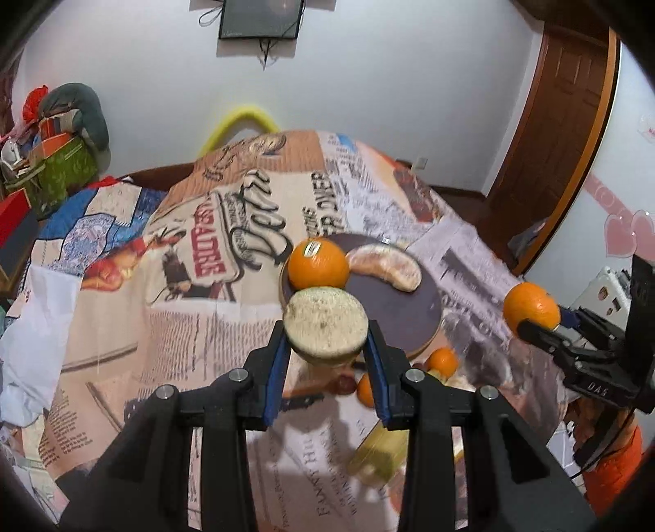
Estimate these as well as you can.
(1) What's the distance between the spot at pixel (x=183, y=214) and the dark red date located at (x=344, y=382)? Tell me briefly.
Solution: Roughly 409 millimeters in a straight line.
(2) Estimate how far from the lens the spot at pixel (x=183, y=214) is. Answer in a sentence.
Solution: It's roughly 415 millimeters from the lens.
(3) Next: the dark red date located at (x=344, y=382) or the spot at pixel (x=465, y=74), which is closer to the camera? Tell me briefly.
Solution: Should be the dark red date located at (x=344, y=382).
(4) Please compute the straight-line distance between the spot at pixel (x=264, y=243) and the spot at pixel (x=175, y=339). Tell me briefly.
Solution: 183 millimeters or so.
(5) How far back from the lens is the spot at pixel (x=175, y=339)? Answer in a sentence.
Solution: It's roughly 204 millimeters from the lens.
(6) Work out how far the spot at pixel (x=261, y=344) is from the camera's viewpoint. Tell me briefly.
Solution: Somewhere near 227 millimeters.
